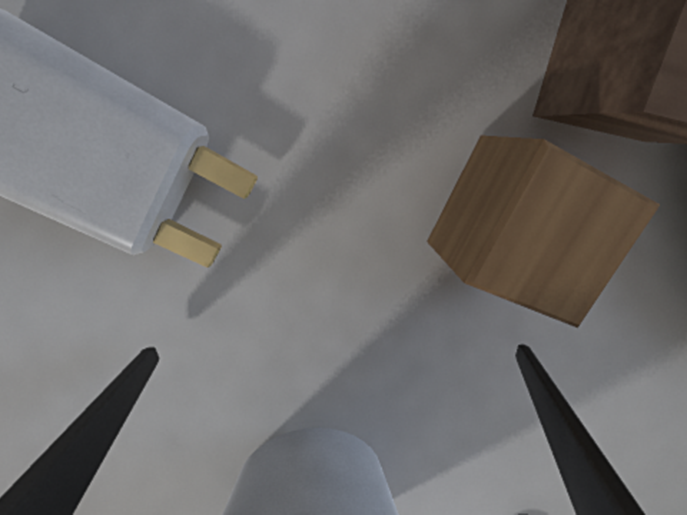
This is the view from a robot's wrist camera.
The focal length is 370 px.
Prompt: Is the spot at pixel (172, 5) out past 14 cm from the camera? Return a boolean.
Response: False

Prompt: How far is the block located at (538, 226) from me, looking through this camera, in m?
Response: That's 0.079 m.

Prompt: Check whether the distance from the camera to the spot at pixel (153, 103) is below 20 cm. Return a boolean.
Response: True

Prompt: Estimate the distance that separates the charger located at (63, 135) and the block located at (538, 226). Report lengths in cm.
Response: About 10.6 cm, straight-line.

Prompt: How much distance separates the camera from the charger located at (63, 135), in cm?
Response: I'd say 8.5 cm.

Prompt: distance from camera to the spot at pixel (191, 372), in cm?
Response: Roughly 12.8 cm from the viewpoint.

